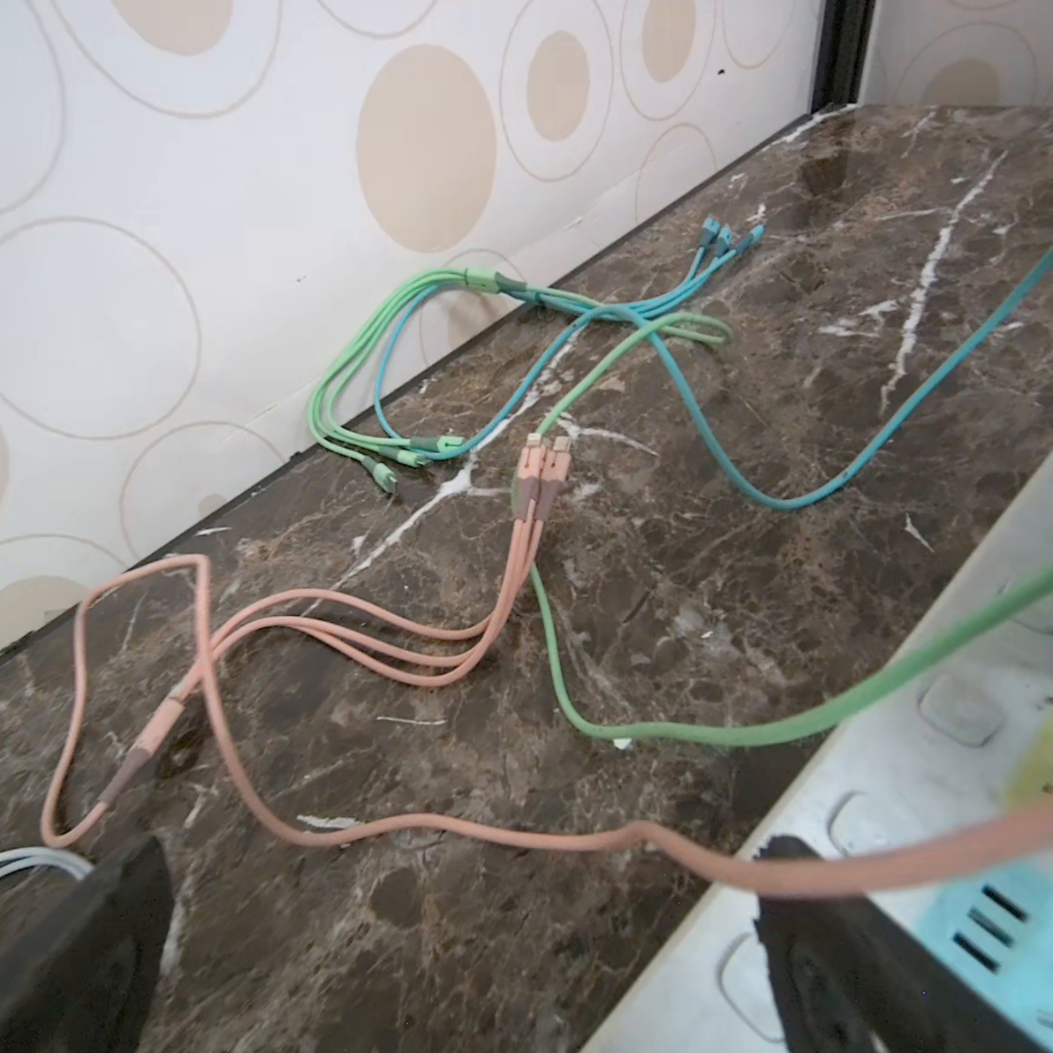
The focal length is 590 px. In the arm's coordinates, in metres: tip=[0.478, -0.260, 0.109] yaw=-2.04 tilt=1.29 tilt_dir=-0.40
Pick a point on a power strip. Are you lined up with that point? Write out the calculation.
Power strip: pixel (916, 770)
Where the gripper would land, going straight down: (547, 1007)
Gap right in the picture ≈ 0.100 m
Gap up in the picture ≈ 0.033 m
Picture right, in the arm's axes = (cos(yaw), sin(yaw)) = (cos(-2.04), sin(-2.04)) = (-0.452, -0.892)
Picture up, in the arm's axes = (-sin(yaw), cos(yaw)) = (0.892, -0.452)
Move = gap right × picture right + gap up × picture up = 0.100 × (-0.452, -0.892) + 0.033 × (0.892, -0.452) = (-0.016, -0.104) m
Goal = tip + move = (0.478, -0.260) + (-0.016, -0.104) = (0.462, -0.364) m
Distance to move = √((-0.016)² + (-0.104)²) = 0.105 m
Lined up (within 0.02 m)? 0.105 ≥ 0.02, so no
